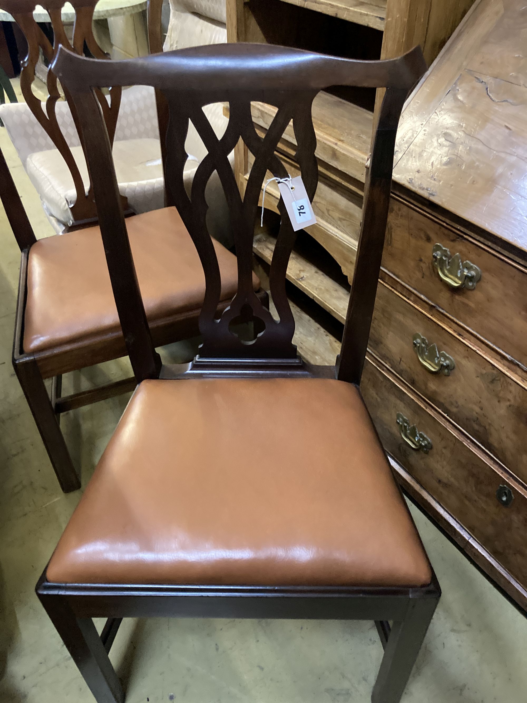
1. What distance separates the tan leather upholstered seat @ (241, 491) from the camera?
91.6 centimeters
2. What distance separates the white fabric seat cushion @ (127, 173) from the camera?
179.7 centimeters
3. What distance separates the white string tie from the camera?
93.9 centimeters
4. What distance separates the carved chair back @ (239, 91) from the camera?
86.7 centimeters
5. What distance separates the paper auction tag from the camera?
95.1 centimeters
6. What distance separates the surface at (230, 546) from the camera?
86.1 centimeters
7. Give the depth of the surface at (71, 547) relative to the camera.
86.8 centimeters
